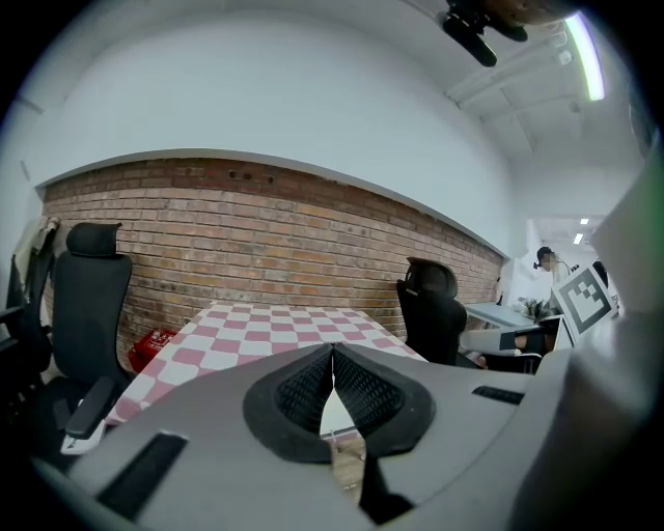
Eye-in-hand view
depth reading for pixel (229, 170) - 61 cm
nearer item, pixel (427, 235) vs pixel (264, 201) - Pixel (264, 201)
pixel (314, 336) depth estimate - 54 cm
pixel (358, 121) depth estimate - 64 cm
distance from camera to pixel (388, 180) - 73 cm
